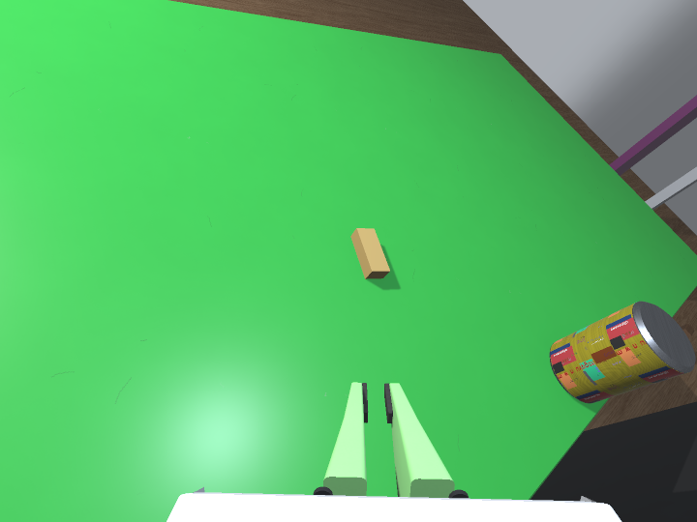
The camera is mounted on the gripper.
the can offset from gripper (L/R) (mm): 248 right
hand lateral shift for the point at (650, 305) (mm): 285 right
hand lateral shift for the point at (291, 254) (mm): 70 left
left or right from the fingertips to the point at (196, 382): left
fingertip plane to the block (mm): 239
